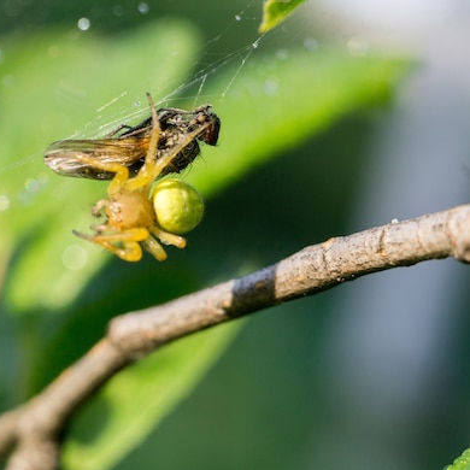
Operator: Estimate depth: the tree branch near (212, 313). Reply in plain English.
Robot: I'd estimate 8.1 centimetres.
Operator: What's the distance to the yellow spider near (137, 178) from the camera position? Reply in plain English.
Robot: Maybe 8.4 centimetres.
